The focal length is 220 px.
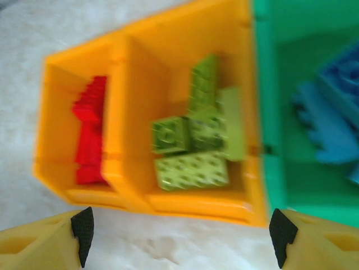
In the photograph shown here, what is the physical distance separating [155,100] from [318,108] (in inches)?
5.87

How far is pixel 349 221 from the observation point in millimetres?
138

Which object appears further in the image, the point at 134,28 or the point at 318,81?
the point at 134,28

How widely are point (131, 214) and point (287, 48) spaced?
0.812 ft

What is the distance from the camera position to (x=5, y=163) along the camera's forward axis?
0.427 m

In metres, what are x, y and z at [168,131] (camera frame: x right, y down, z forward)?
(-0.011, -0.006, 0.216)

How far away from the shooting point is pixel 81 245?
8.5 centimetres

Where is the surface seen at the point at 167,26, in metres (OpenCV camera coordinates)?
(-0.010, -0.098, 0.194)

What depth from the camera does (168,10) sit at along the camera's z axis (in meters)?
0.187

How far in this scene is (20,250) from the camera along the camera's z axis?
0.070 m

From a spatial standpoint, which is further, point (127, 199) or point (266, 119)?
point (127, 199)

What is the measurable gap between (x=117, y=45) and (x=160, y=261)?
23.0cm

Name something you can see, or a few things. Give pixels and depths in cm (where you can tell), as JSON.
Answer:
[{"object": "light green studded bricks", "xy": [195, 146], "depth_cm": 22.4}, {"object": "green bin", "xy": [275, 84]}, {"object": "red studded plastic bricks", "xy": [90, 135], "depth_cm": 26.8}]

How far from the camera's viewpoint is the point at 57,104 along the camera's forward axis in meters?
0.267

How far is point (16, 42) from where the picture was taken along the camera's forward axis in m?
0.474

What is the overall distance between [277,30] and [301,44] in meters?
0.027

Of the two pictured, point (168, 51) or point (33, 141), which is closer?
point (168, 51)

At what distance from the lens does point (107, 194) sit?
0.762ft
